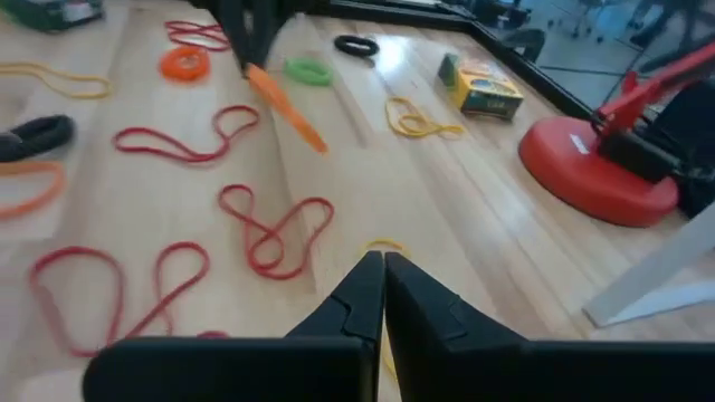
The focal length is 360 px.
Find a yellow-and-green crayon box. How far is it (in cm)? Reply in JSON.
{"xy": [485, 94], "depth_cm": 40.8}
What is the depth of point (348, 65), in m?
0.446
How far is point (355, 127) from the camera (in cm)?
34.6
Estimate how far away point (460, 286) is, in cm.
23.4
